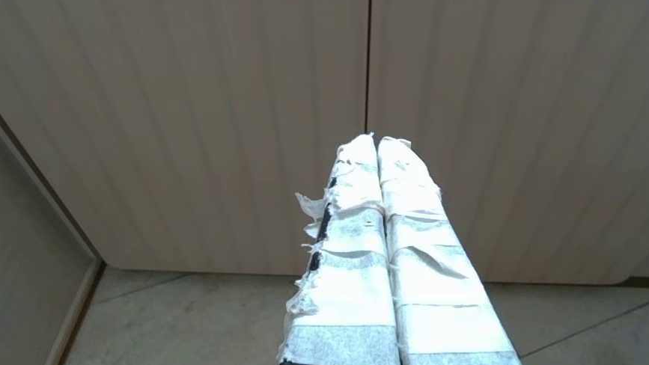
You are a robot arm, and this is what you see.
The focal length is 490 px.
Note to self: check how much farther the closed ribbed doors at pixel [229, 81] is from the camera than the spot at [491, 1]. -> 0.086 metres
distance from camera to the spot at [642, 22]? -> 0.424 metres
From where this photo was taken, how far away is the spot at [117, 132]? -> 0.576 metres
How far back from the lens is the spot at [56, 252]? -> 0.764 metres
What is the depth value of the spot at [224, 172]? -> 0.620 metres
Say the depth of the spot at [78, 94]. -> 0.535 metres
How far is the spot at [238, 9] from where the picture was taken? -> 0.443 metres
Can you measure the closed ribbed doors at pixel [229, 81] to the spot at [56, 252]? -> 0.460 metres
